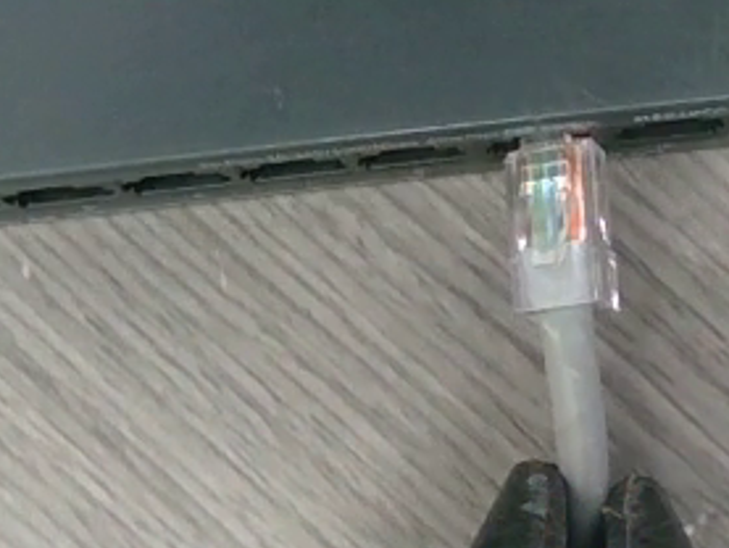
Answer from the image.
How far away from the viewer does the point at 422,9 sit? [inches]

5.3 in

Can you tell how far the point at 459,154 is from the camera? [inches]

5.6 in

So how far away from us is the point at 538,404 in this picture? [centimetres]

15.0 cm

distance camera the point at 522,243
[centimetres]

13.1 cm

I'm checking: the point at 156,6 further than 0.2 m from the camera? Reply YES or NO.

NO

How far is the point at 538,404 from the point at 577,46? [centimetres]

4.7 cm

